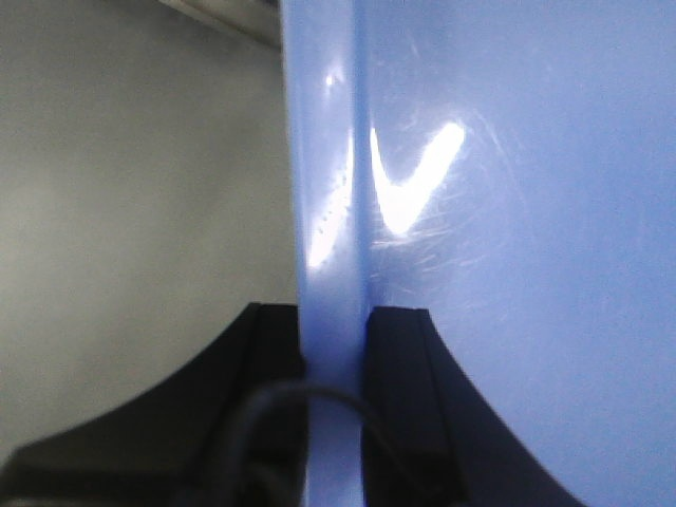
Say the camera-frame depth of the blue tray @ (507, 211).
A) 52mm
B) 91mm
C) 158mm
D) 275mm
C)
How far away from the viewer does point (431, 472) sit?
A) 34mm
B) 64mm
B)
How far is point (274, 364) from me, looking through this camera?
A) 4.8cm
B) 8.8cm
B)
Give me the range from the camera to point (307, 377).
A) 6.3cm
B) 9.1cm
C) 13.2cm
B)
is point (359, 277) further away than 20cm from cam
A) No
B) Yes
A)
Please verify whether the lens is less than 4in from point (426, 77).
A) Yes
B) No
B)
